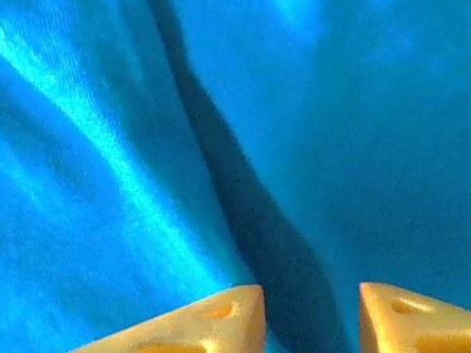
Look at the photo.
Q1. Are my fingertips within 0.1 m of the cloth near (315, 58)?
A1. Yep

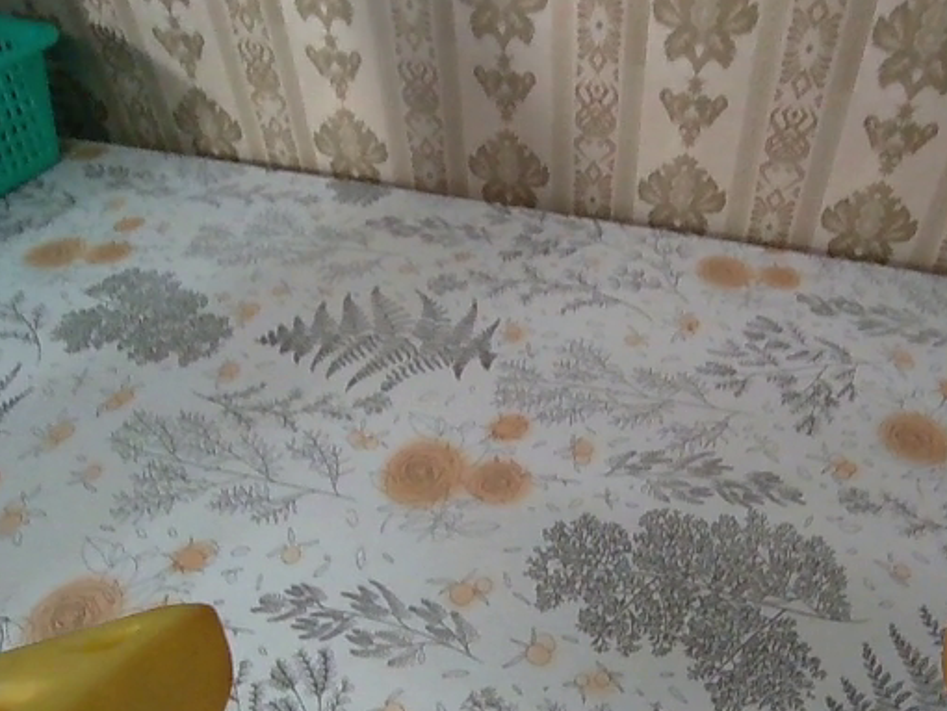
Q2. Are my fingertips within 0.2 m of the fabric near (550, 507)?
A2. Nope

